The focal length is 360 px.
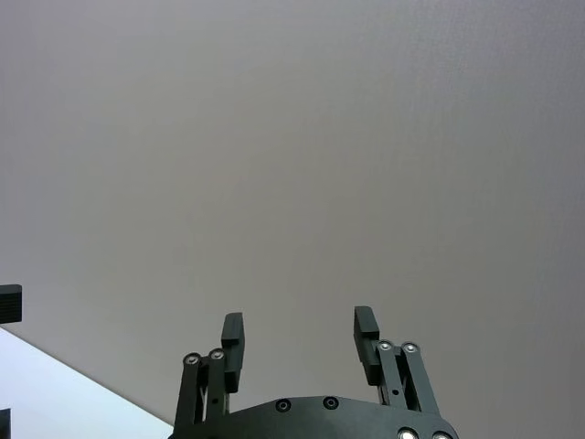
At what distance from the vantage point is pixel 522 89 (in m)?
0.249

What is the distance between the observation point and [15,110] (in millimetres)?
469

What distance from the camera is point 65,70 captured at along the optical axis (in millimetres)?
428

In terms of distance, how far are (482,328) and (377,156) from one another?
0.489 feet

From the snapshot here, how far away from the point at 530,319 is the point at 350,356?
0.133 m

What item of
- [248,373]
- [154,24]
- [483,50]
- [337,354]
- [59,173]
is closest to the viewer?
[483,50]

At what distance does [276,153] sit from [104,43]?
0.254 meters

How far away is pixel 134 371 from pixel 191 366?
29.9 centimetres

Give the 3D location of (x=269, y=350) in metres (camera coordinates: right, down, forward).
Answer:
(-0.019, 0.118, 0.325)

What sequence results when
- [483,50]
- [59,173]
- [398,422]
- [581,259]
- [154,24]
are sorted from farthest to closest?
[59,173] > [154,24] > [483,50] > [581,259] > [398,422]

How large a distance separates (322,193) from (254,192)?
6.5cm

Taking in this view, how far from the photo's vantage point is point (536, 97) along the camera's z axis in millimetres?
245

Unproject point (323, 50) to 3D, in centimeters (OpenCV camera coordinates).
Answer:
(2.8, -14.5, 30.6)

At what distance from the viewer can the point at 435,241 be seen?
10.65 inches

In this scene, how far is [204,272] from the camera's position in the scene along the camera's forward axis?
0.354m

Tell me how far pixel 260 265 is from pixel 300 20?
0.220 metres

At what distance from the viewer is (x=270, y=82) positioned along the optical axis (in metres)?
0.327

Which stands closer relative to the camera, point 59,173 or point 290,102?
point 290,102

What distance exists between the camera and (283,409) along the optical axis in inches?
4.30

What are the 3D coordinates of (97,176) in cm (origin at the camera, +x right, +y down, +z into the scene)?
(-22.1, -4.9, 41.0)

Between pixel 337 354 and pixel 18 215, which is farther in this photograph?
pixel 18 215

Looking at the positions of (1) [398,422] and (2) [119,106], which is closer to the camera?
(1) [398,422]

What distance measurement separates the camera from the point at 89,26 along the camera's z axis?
0.412 metres
